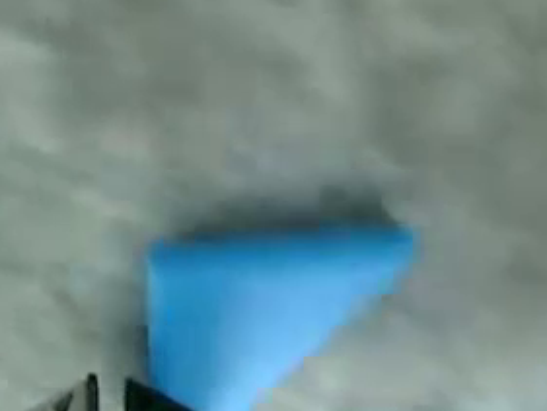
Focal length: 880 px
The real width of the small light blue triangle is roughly 0.9 in.
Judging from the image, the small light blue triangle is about 1.4 in long.
